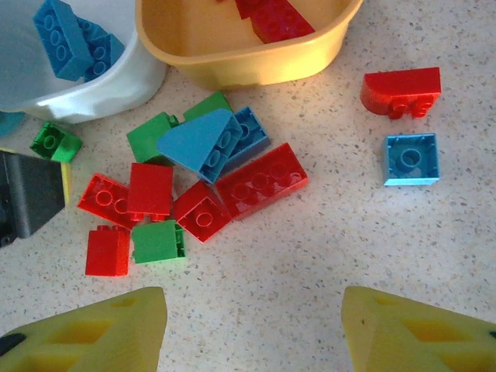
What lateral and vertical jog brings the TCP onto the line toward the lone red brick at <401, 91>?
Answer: Right: 4.0 inches and up: 1.6 inches
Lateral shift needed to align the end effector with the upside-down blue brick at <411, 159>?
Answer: Right: 4.4 inches
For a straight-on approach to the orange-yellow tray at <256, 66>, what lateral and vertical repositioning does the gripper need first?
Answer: Right: 0.1 inches and up: 2.2 inches
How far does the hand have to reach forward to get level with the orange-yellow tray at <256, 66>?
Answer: Approximately 6.4 inches
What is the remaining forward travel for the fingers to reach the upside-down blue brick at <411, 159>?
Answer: Approximately 5.2 inches
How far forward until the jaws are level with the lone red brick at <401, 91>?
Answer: Approximately 5.6 inches
